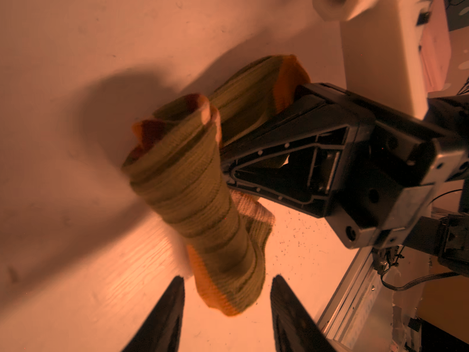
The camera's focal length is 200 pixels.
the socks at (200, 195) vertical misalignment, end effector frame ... 4 cm up
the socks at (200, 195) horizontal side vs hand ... left
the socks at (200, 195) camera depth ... 9 cm
